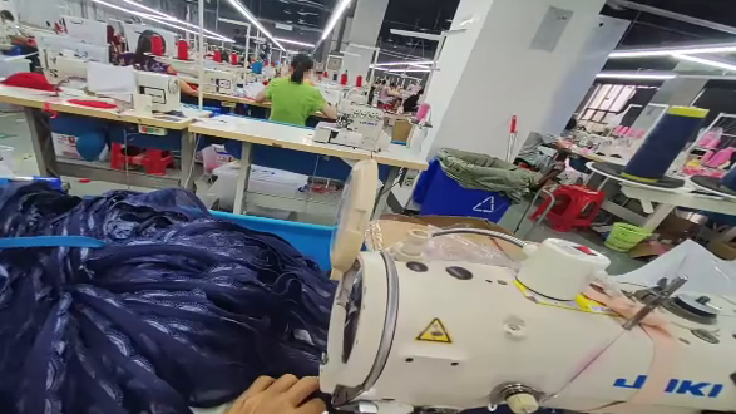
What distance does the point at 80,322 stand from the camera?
0.924 feet

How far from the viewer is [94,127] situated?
71.91 inches

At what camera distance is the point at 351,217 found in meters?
0.265

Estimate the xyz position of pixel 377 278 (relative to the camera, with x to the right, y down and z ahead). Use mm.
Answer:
(5, 55, 226)

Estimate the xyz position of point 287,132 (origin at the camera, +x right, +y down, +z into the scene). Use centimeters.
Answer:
(-40.0, -46.4, 201.1)

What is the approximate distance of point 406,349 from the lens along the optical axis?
20.6 centimetres

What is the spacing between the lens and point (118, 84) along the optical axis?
5.855ft

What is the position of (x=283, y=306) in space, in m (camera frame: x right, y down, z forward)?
(-0.096, 0.148, 0.424)

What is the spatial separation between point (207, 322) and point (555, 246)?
0.285m

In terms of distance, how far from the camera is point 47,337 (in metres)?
0.239

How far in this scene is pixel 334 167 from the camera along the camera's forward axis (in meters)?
2.280

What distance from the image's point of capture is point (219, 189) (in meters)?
2.718

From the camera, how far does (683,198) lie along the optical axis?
59.5 cm
